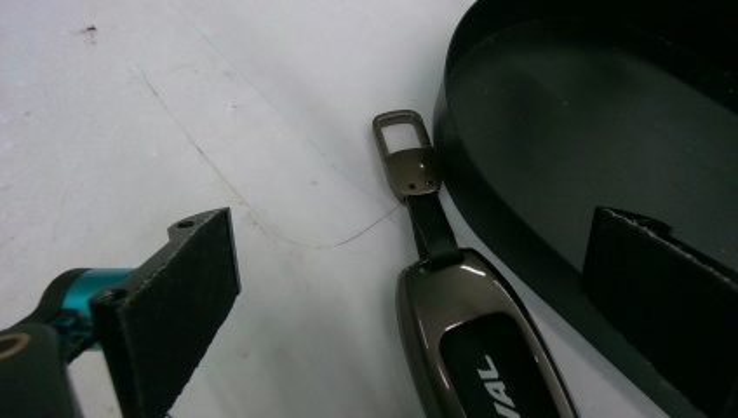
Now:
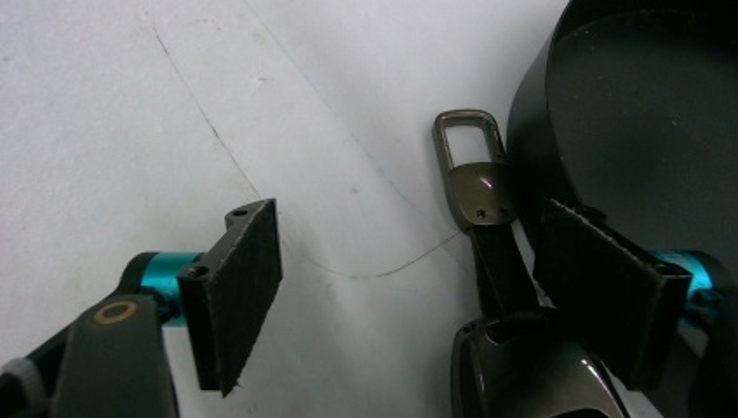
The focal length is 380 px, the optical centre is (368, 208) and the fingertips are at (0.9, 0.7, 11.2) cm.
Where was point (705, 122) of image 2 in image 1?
[589, 100]
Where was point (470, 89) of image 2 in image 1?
[403, 95]
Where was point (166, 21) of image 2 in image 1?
[153, 70]
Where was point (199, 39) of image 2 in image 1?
[180, 81]
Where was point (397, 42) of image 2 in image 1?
[340, 66]
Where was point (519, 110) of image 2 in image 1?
[438, 106]
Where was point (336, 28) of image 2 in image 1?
[290, 61]
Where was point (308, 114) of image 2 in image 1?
[273, 128]
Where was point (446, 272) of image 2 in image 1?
[391, 236]
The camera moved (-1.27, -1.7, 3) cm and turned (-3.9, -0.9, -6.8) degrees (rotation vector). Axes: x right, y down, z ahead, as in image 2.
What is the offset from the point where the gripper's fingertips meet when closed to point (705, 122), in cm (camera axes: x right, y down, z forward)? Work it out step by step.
In image 1: (589, 100)
Lens distortion: small
Without the rotation = (589, 100) rotated by (3.9, 0.9, 6.8) degrees = (615, 99)
Disparity in x = 615 - 705 = -90 px
Pixels from centre = 615 - 368 = 247 px
Depth = (focal length * move right - pixels from centre * move ahead) / disparity = (380 * (-1.27) - 247 * 3) / (-90) = (-482.6 - 741) / (-90) = -1223.6 / (-90) = 13.6 cm
Right of the camera = (x - centre x) * depth / focal length = (705 - 368) * 13.6 / 380 = 12.1 cm
Down from the camera = (y - centre y) * depth / focal length = (122 - 208) * 13.6 / 380 = -3.1 cm
Offset = (right, down, depth) - fingertips = (12.1, -3.1, 13.6) - (0.9, 0.7, 11.2) = (11.2, -3.8, 2.4) cm
Is that point where the fingertips would close? no
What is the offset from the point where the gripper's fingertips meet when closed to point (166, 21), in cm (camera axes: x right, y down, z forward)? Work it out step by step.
In image 1: (153, 70)
Lens distortion: small
Without the rotation = (153, 70) rotated by (3.9, 0.9, 6.8) degrees = (174, 16)
Disparity in x = 174 - 166 = 8 px, too small to triangulate
Depth by eye ≈ 13.6 cm
Right of the camera = (x - centre x) * depth / focal length = (166 - 368) * 13.6 / 380 = -7.2 cm
Down from the camera = (y - centre y) * depth / focal length = (21 - 208) * 13.6 / 380 = -6.7 cm
Offset = (right, down, depth) - fingertips = (-7.2, -6.7, 13.6) - (0.9, 0.7, 11.2) = (-8.1, -7.4, 2.4) cm
Is that point where the fingertips would close? no
